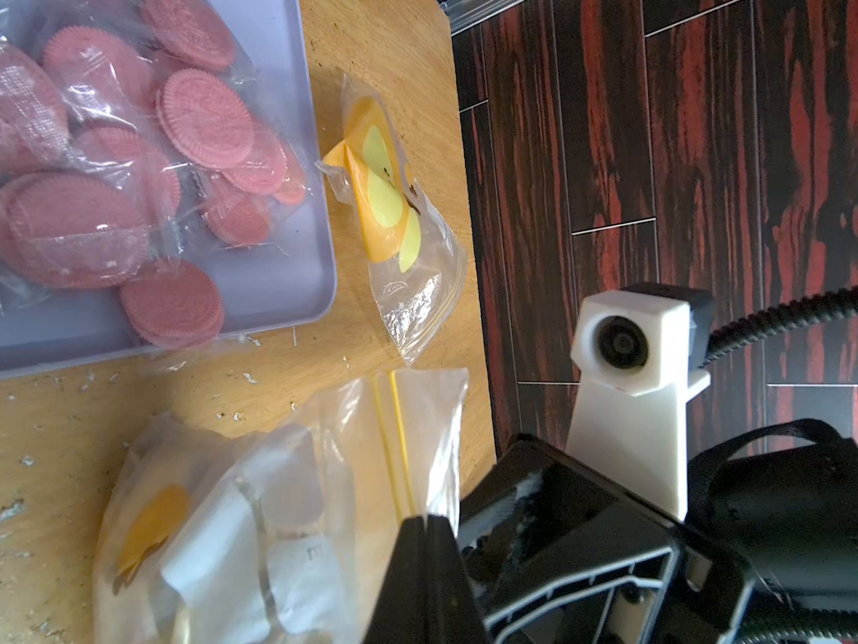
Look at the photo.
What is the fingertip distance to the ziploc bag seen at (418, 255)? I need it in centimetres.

25.2

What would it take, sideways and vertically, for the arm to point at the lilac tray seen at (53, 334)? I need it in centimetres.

left 15.6 and up 1.6

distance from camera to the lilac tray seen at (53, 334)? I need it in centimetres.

15.5

